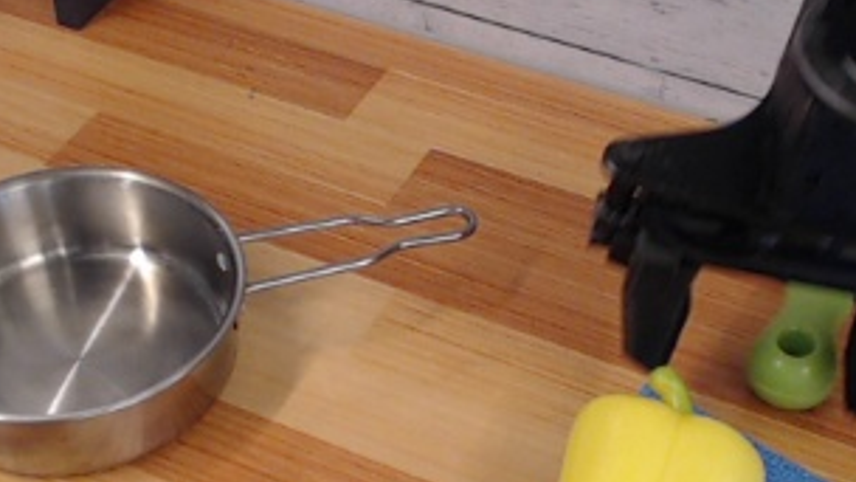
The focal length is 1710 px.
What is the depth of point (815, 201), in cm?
37.6
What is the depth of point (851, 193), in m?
0.372
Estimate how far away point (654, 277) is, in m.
0.400
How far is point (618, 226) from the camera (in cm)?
40.2
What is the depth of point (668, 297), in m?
0.405
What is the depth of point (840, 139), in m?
0.360
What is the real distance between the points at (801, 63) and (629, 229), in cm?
6.6
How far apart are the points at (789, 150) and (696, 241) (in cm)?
3.7
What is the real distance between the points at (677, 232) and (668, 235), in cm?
0.2
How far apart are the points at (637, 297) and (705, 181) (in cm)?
3.4
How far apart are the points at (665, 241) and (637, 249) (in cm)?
0.9
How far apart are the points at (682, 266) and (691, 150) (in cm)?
2.7
